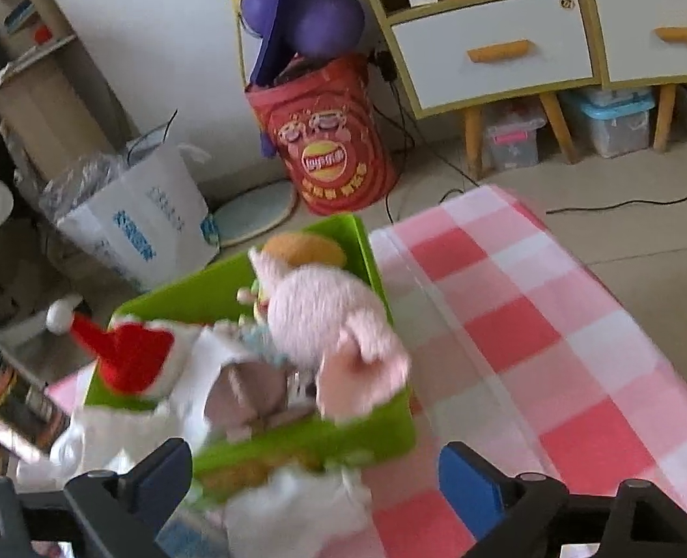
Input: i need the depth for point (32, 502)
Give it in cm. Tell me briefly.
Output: Roughly 7.1 cm from the viewpoint.
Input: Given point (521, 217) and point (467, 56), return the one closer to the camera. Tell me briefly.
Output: Point (521, 217) is nearer.
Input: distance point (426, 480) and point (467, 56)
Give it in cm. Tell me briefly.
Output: ~78.5 cm
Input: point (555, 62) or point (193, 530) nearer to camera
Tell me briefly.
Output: Point (193, 530) is in front.
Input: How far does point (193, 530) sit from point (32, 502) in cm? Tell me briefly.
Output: ~18.1 cm
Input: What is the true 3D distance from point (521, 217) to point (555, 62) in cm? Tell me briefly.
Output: ~56.7 cm
